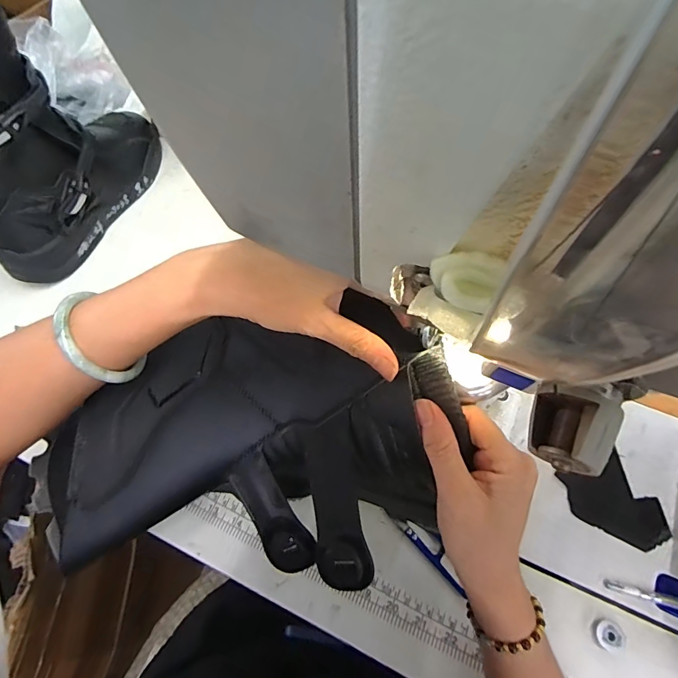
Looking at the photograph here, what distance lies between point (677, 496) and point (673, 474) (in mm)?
19

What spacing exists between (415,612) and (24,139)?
22.78 inches

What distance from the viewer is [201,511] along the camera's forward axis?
0.40 meters

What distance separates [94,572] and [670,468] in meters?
0.76

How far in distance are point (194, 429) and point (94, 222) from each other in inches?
15.44

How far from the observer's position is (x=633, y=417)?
0.42 m

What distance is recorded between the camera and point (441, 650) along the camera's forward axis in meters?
0.35

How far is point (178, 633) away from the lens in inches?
19.85

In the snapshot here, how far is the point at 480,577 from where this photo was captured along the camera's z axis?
0.792 ft

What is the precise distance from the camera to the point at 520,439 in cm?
41.8

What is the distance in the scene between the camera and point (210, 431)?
0.29 metres

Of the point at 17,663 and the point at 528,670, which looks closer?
the point at 528,670

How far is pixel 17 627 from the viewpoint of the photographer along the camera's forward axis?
49.5 cm

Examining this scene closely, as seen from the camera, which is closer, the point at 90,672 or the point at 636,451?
the point at 636,451

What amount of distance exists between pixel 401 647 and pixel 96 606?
530 mm

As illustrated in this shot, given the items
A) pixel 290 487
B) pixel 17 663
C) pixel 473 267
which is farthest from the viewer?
pixel 17 663

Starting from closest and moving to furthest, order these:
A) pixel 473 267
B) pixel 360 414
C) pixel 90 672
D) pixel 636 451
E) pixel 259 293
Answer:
pixel 473 267 < pixel 259 293 < pixel 360 414 < pixel 636 451 < pixel 90 672

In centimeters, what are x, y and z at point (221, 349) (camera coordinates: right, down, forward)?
(-8.5, 0.7, 30.2)

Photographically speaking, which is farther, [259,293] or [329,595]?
[329,595]

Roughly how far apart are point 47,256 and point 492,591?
56.0 centimetres

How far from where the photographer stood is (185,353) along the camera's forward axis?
303 millimetres

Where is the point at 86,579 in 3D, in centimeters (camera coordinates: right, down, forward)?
(-37.3, 35.5, 62.8)

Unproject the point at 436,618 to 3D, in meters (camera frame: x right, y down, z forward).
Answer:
(0.082, 0.236, 0.361)
